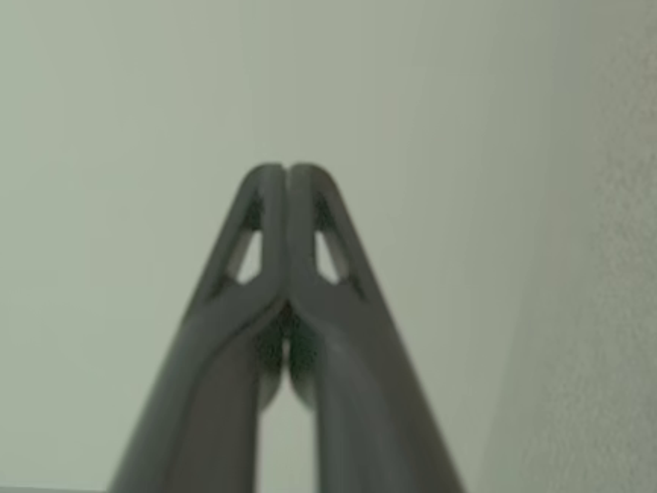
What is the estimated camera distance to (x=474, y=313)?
0.985 meters

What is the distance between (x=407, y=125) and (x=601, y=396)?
46.5cm

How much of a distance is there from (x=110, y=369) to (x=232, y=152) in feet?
1.464

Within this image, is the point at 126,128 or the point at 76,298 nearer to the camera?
the point at 126,128

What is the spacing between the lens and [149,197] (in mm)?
878

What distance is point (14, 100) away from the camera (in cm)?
79.5

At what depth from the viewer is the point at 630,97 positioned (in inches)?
13.42

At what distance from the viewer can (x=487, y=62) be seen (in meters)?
0.740

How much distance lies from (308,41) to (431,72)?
5.08 inches

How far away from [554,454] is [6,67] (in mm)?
649

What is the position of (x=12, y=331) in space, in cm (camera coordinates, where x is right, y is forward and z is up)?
(-44.4, 104.9, -11.9)

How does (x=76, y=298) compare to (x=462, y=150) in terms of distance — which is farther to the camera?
(x=76, y=298)

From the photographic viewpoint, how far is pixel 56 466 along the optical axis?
128.0cm

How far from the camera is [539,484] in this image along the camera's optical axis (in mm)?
487

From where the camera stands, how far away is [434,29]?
2.358ft

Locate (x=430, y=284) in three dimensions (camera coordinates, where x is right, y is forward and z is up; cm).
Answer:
(12.5, 95.2, -4.6)

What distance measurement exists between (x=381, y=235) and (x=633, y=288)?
560 mm

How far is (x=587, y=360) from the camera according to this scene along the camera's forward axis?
0.399m

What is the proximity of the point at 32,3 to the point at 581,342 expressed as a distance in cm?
60.6

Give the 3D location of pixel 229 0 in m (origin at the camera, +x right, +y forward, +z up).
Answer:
(-0.098, 0.706, 0.241)
